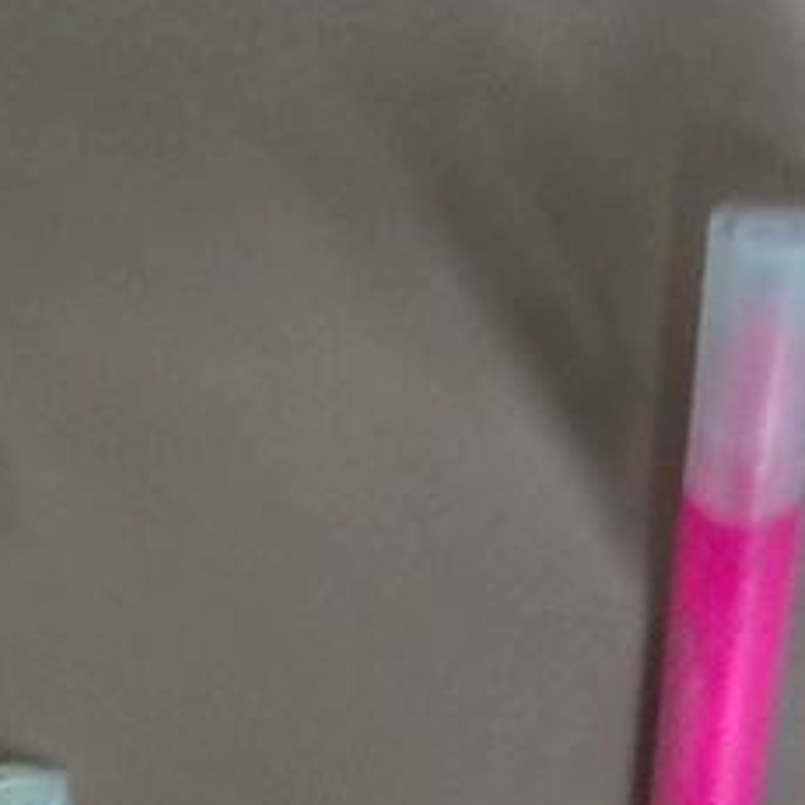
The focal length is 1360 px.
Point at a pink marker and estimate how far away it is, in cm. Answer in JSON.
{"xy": [771, 253], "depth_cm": 15.0}
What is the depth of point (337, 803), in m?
0.217
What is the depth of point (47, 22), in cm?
15.4
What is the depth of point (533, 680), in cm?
19.7
